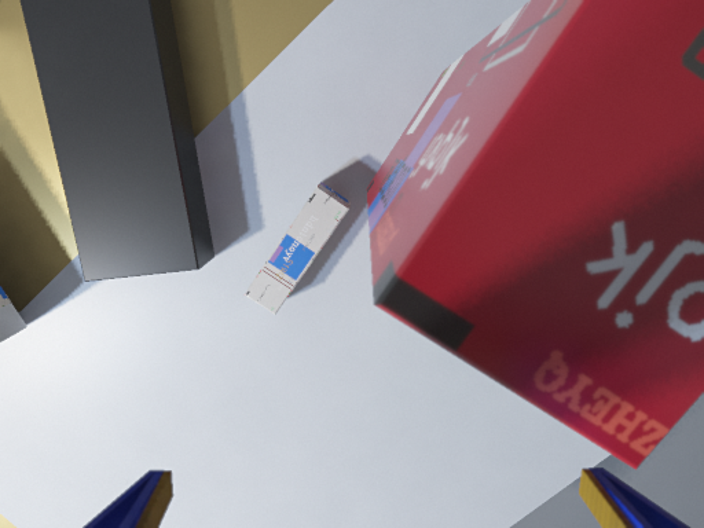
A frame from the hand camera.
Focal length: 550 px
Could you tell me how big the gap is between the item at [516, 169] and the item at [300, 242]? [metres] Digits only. 0.011
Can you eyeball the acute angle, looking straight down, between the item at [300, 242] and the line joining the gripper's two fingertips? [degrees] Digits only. 56
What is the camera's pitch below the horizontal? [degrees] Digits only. 77
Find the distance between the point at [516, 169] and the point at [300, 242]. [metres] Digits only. 0.194
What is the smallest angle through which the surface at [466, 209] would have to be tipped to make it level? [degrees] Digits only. 0
